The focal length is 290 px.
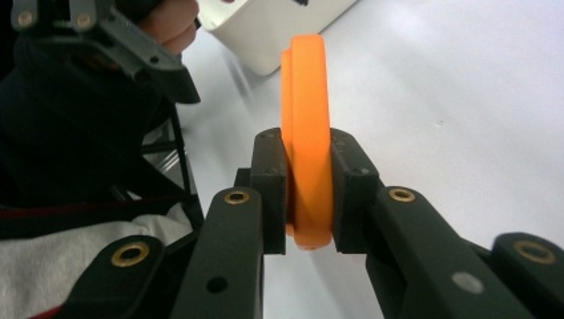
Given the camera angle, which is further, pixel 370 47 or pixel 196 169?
pixel 196 169

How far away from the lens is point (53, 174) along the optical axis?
30.7 centimetres

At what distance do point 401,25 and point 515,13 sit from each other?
90 mm

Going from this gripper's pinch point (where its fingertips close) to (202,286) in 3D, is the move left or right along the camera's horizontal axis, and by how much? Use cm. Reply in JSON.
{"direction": "left", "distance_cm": 2.2}

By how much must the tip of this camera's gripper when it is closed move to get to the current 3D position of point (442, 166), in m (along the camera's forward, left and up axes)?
(0.107, -0.114, 0.001)

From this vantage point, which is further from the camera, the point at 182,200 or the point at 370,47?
the point at 182,200

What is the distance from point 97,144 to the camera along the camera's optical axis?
0.305m

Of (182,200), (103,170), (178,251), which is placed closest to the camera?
(178,251)

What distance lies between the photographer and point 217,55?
43.9 centimetres

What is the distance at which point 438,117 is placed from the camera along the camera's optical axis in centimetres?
23.5

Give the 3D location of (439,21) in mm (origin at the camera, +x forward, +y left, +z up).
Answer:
(266, -146, 127)

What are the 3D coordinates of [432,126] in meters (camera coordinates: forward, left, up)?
(0.234, -0.123, 0.026)

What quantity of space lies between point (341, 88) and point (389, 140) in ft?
0.265

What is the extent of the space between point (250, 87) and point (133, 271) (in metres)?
0.338

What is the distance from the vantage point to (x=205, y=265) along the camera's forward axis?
0.053 m

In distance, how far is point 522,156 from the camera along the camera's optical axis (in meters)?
0.196

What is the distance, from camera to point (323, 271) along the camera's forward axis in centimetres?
23.7

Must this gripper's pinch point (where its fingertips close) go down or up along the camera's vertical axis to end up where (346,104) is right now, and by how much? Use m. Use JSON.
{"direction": "up", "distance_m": 0.061}

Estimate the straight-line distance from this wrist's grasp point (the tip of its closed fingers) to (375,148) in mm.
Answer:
159

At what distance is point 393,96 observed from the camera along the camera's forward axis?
26.3cm

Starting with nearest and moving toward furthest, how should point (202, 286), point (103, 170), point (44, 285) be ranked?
point (202, 286), point (44, 285), point (103, 170)

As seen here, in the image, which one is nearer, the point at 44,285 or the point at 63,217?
the point at 44,285

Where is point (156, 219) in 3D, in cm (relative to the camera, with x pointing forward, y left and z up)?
(36.9, 16.0, -7.8)

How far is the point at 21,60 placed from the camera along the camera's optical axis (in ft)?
0.775

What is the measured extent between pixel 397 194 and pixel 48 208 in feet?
1.198

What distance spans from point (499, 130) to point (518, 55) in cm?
6.5

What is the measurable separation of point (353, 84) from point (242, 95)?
0.488 feet
